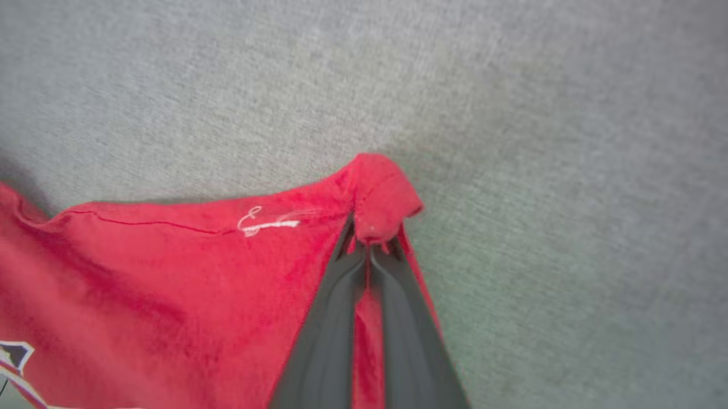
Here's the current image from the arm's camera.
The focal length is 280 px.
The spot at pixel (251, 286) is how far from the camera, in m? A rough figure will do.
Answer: 0.12 m
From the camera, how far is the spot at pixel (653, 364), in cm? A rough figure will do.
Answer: 10 cm
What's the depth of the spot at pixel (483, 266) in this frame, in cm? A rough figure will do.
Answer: 11 cm
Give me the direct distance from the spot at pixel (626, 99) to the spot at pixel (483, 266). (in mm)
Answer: 78 mm
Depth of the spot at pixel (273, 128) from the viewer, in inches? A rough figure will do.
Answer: 5 in
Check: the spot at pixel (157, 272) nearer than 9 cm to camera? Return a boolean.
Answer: false
